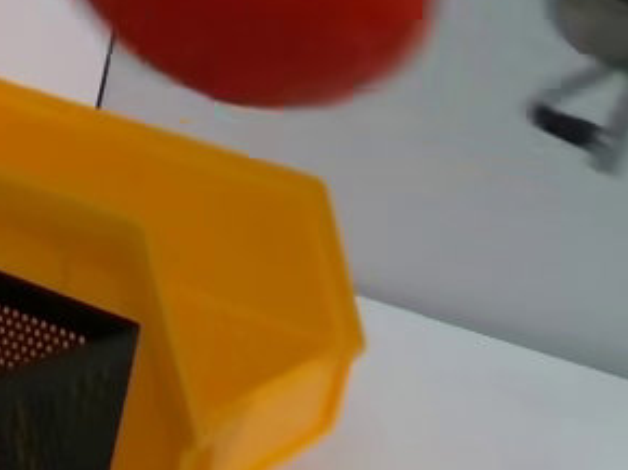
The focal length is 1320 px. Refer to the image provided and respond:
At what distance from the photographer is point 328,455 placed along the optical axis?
1.903ft

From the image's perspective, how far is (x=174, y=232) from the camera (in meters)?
0.550

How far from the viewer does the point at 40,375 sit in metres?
0.312

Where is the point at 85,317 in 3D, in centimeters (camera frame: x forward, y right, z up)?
(35.4, -5.9, -2.1)

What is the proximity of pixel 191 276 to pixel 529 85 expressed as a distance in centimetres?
31.4

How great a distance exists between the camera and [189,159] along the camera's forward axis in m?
0.545

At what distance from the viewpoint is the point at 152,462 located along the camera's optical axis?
418 millimetres

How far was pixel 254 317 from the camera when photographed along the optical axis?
54.0 centimetres

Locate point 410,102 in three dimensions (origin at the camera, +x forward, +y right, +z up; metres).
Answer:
(0.807, 0.059, 0.081)

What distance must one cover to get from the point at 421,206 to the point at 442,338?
0.088m

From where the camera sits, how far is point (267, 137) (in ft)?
2.752

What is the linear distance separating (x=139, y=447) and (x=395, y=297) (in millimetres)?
421

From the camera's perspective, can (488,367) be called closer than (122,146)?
No

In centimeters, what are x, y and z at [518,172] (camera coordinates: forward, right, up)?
(79.4, 12.4, 3.8)

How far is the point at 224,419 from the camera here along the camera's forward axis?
43.1cm

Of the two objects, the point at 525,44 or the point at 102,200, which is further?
the point at 525,44

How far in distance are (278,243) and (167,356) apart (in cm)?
13.2

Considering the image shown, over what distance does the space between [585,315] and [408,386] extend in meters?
0.164

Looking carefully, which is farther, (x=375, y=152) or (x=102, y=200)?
(x=375, y=152)

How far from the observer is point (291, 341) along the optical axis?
53.3 cm

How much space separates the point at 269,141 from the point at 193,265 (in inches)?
11.80
